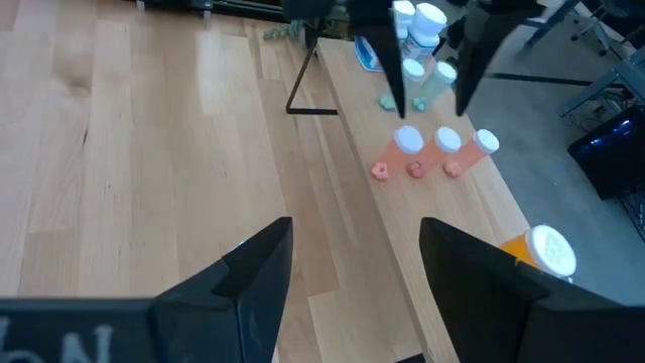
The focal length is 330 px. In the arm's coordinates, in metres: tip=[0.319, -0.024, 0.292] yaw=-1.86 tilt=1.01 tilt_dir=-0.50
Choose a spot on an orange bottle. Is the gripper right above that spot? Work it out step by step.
Orange bottle: pixel (536, 248)
Going straight down, the gripper lands at: (241, 350)
Offset right in the image ~ 0.211 m
Offset up in the image ~ 0.059 m
Image right, in the arm's axes = (cos(yaw), sin(yaw)) = (cos(-1.86), sin(-1.86)) = (-0.285, -0.958)
Image up, in the arm's axes = (-sin(yaw), cos(yaw)) = (0.958, -0.285)
Move = offset right * image right + offset up * image up = 0.211 * (-0.285, -0.958) + 0.059 * (0.958, -0.285) = (-0.004, -0.219) m
Target = tip + move = (0.319, -0.024) + (-0.004, -0.219) = (0.315, -0.243) m
Distance to move = sqrt((-0.004)**2 + (-0.219)**2) = 0.219 m
Lined up (within 0.02 m)? 0.219 >= 0.02, so no
